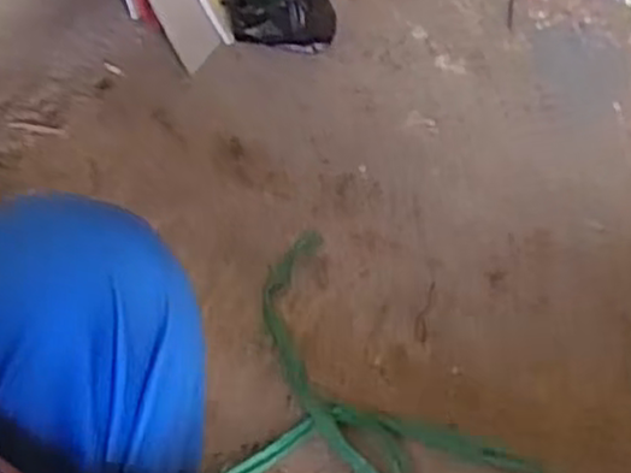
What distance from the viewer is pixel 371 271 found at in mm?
1077

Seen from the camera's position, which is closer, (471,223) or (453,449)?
(453,449)

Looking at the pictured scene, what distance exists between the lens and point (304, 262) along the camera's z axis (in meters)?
1.062

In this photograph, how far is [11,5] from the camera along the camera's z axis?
3.716 feet

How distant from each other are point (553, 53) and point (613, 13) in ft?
0.562

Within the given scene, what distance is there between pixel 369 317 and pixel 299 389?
132 millimetres

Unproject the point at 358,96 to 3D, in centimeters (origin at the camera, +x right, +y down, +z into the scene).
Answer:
(6.2, -19.8, 125.2)

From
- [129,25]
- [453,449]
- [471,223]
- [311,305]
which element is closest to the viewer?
[453,449]

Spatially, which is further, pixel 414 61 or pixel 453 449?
pixel 414 61

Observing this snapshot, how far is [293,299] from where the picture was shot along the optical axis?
1.024 meters

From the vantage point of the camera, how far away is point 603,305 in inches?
41.82

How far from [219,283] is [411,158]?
1.083ft

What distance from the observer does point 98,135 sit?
4.157ft

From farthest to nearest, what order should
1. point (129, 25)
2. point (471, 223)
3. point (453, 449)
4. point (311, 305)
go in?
point (129, 25)
point (471, 223)
point (311, 305)
point (453, 449)

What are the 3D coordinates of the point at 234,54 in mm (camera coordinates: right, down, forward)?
(-118, -267, 1317)

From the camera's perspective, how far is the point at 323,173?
1196mm

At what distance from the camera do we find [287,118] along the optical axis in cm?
125.9

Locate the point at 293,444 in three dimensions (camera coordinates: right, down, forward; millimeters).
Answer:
(-22, 213, 902)

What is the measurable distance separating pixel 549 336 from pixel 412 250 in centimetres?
20.2

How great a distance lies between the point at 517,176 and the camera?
3.967ft

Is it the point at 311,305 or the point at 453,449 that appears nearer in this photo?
the point at 453,449

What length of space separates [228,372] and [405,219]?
0.325 meters

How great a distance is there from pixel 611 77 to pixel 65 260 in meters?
1.066
